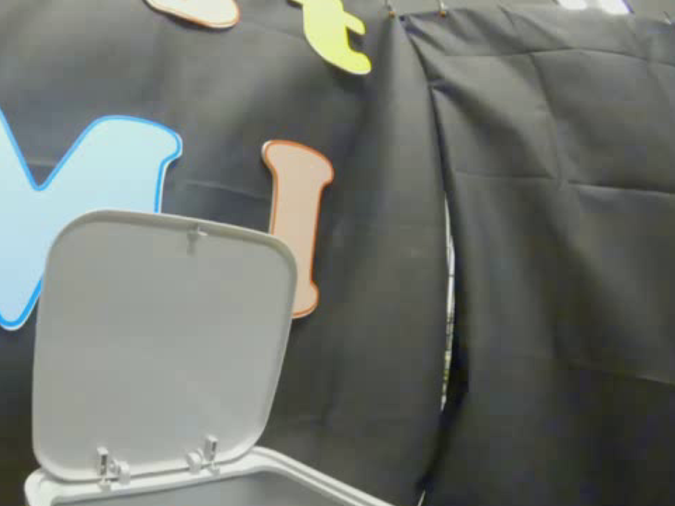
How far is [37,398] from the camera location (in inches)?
8.35

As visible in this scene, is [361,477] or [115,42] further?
[361,477]

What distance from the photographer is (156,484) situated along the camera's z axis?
256 millimetres

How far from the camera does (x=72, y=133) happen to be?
47.6 centimetres

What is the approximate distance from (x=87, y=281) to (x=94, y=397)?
0.089m

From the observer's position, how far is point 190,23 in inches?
25.30

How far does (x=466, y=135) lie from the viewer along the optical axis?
1.044m

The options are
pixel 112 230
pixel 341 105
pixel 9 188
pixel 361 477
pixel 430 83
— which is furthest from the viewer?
pixel 430 83

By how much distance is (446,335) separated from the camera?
898 millimetres

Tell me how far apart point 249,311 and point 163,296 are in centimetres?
7.9

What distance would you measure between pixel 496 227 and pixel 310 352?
51.0 centimetres

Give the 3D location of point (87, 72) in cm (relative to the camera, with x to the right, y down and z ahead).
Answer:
(-29.4, -29.6, 49.6)

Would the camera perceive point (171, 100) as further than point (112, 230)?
Yes

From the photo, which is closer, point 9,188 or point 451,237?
point 9,188

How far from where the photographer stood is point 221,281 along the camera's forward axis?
1.063ft

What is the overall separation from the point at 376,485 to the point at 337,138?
754 mm

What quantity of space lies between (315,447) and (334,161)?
590mm

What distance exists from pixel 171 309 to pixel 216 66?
1.792 feet

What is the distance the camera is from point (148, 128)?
1.808 ft

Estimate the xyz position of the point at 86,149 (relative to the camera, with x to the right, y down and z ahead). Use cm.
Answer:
(-29.0, -16.1, 48.2)

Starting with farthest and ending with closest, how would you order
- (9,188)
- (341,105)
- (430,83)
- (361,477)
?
(430,83)
(341,105)
(361,477)
(9,188)

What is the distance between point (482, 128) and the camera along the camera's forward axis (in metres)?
1.031

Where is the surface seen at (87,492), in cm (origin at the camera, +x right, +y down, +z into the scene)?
(-15.2, 17.4, 21.5)
